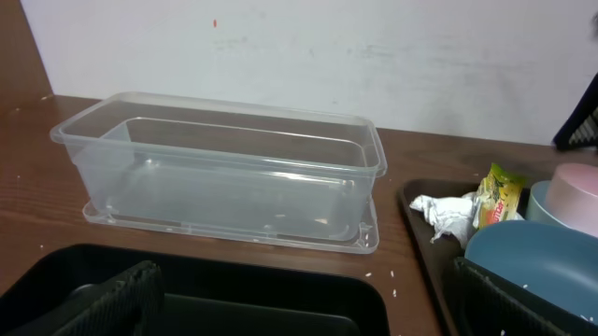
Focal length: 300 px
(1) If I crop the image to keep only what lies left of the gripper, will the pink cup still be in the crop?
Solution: No
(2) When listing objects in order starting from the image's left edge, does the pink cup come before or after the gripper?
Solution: After
